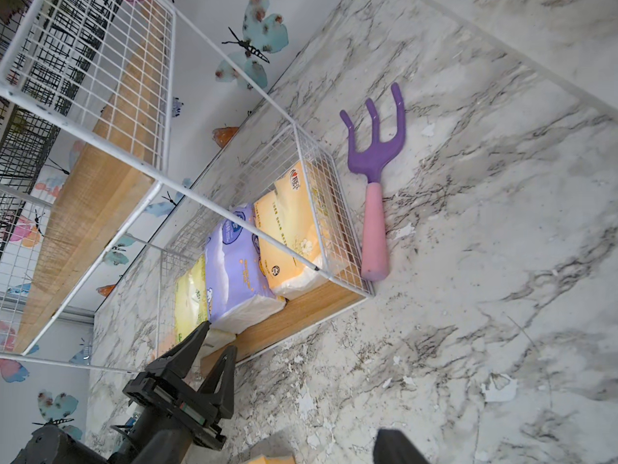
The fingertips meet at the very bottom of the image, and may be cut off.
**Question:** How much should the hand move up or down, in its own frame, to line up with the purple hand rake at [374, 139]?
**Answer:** 3.5 cm up

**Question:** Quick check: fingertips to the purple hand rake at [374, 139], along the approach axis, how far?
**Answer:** 35.5 cm

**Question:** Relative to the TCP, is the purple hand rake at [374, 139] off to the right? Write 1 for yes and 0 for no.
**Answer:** 1

